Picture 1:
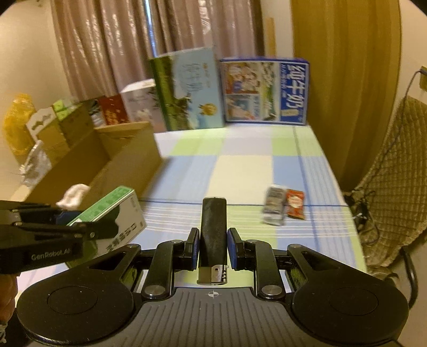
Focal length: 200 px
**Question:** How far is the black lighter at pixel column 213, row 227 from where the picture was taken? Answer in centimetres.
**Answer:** 15 cm.

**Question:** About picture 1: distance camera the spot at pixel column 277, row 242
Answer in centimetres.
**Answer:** 33 cm.

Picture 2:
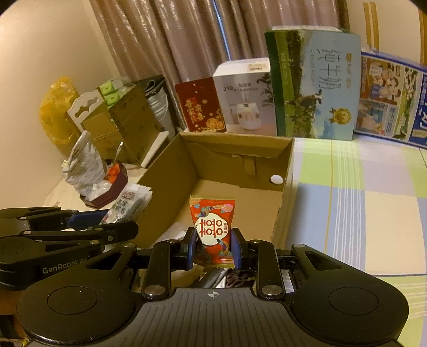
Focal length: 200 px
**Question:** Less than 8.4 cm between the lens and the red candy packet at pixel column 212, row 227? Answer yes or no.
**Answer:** No.

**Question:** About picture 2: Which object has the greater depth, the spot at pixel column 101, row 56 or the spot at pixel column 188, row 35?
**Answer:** The spot at pixel column 101, row 56.

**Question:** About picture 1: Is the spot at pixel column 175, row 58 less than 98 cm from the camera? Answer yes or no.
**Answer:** Yes.

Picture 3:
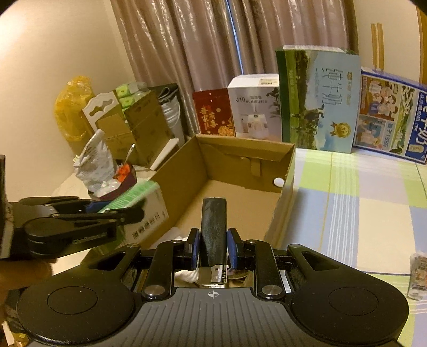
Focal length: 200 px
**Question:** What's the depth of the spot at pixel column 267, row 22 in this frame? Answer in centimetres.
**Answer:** 93 cm.

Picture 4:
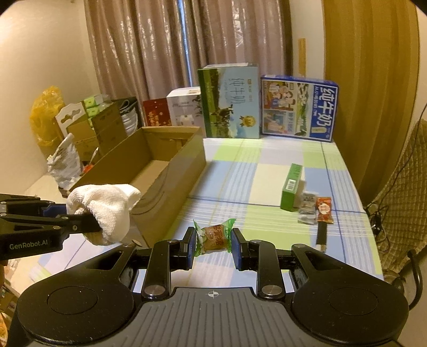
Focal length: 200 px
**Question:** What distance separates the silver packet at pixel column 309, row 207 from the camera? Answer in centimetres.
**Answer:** 42 cm.

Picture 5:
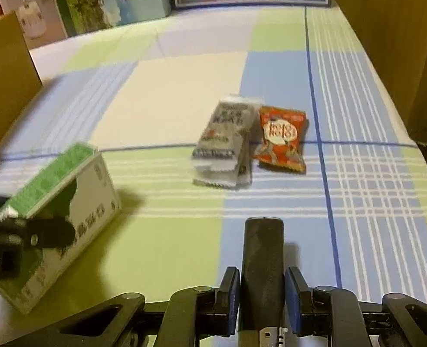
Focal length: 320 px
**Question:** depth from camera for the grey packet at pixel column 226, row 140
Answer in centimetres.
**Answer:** 25 cm.

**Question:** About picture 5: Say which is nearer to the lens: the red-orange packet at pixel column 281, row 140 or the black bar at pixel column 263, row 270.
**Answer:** The black bar.

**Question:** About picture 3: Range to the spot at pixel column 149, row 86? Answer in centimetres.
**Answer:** 167 cm.

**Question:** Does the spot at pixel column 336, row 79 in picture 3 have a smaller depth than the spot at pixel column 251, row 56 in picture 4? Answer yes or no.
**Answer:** Yes.

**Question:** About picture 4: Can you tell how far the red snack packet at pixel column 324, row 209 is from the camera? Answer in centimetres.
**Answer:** 41 cm.

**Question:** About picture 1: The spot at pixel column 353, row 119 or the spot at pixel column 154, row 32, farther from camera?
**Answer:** The spot at pixel column 154, row 32.

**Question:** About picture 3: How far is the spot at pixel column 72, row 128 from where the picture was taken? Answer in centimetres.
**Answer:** 114 cm.

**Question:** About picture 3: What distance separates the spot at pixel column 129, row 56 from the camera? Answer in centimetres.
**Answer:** 144 cm.

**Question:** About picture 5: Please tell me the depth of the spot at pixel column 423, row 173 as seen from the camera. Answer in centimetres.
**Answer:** 23 cm.

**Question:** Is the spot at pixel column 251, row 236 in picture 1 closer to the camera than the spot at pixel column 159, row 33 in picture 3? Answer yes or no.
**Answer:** Yes.

